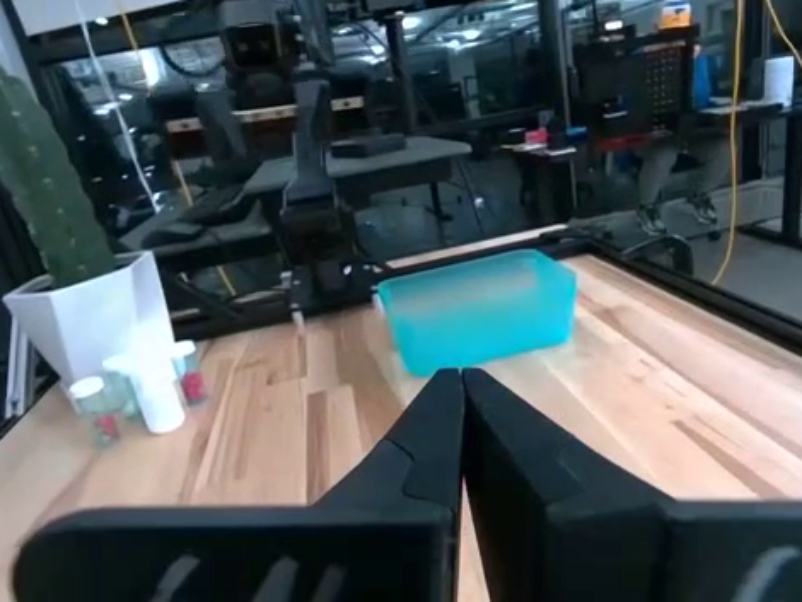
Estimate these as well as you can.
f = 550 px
How far does the small bottle seen at (185, 353) lie from the point of view of this shot? Roughly is fine.
Depth: 53 centimeters.

Determine the physical width of the teal bin. Roughly is fine.
18 centimeters or so.

Quick check: how far is the small bottle seen at (185, 353) from the teal bin seen at (480, 311)? Roughly is fine.
Estimated: 28 centimeters.

